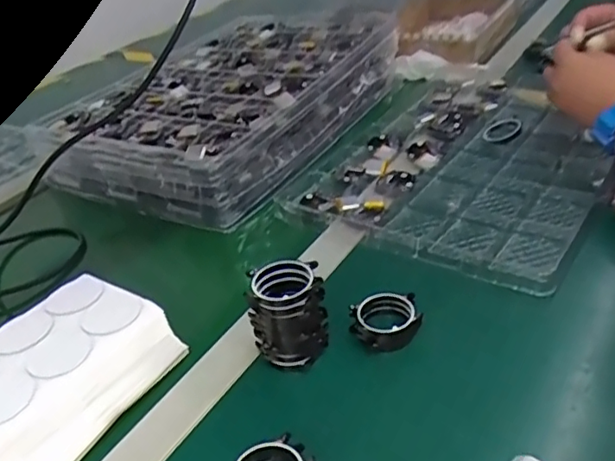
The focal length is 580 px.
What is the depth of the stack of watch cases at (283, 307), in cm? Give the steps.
Edge pixels: (287, 259), (287, 369)
Physical size ≈ 8.3 cm
Size in the image = 369 − 259 = 110 px
Distance from the camera = focal length × physical size / size in the image = 580 × 8.3 / 110 = 43.8 cm
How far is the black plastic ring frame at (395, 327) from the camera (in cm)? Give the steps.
Edge pixels: (350, 315), (422, 315)
Physical size ≈ 5.9 cm
Size in the image = 422 − 350 = 72 px
Distance from the camera = focal length × physical size / size in the image = 580 × 5.9 / 72 = 47.5 cm
